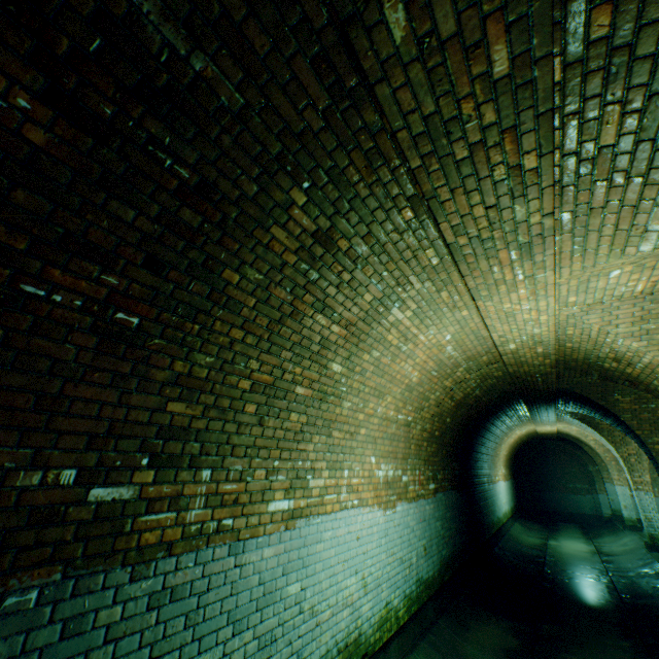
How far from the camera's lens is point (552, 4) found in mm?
1412

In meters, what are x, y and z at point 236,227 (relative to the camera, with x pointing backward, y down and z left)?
(-2.21, -0.69, 0.63)

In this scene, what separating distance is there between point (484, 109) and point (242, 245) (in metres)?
1.68

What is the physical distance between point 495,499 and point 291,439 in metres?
14.0

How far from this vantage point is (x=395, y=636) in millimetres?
4535

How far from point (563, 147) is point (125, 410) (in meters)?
3.29

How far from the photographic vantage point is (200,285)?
227 centimetres

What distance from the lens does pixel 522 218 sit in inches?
103

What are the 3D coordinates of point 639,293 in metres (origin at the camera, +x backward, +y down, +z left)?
(-3.90, -0.42, -3.68)

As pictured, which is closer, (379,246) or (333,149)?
(333,149)

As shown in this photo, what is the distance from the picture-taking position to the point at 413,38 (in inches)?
60.5

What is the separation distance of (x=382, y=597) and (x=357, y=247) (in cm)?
477

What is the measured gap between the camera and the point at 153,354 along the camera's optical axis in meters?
2.19

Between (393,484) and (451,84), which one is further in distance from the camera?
(393,484)

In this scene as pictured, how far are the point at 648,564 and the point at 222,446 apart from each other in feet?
46.1

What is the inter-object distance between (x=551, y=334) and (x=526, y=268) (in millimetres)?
2142

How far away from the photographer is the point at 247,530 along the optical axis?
111 inches

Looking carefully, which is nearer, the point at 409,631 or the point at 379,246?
the point at 379,246

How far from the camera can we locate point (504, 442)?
15352 millimetres

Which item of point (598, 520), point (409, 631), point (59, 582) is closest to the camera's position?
point (59, 582)

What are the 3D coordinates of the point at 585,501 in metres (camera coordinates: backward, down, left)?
(-19.72, 10.32, -15.31)

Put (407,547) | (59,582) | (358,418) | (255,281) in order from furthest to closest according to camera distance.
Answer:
(407,547) > (358,418) > (255,281) > (59,582)

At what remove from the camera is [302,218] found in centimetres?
242
